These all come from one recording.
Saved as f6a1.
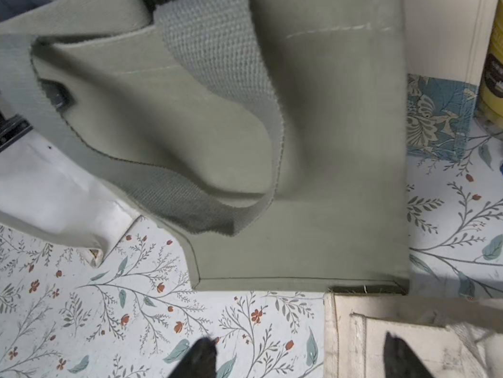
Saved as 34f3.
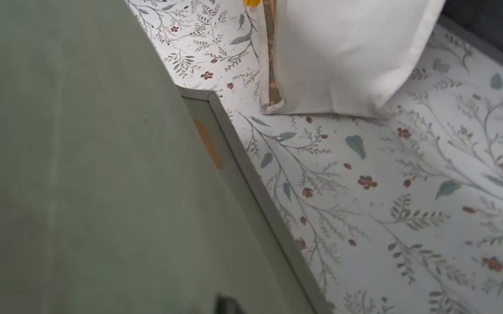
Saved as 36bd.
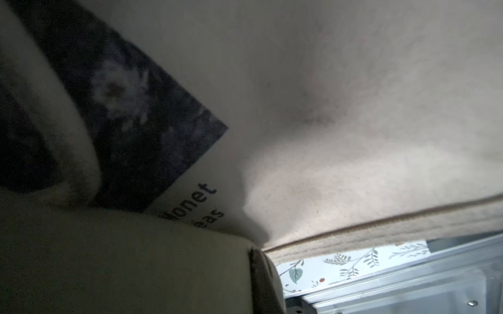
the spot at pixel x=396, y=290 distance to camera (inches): 8.7
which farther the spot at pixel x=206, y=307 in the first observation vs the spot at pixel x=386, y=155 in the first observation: spot at pixel x=206, y=307 in the first observation
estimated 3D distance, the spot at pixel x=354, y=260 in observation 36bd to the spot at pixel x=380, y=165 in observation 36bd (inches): 6.2
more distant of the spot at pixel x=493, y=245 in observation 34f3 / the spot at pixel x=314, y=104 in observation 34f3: spot at pixel x=314, y=104 in observation 34f3
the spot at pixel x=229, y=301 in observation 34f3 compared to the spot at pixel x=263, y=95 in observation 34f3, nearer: spot at pixel x=229, y=301 in observation 34f3
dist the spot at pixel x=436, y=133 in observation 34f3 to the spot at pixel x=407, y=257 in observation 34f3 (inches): 6.1
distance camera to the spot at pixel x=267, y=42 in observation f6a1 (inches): 5.0
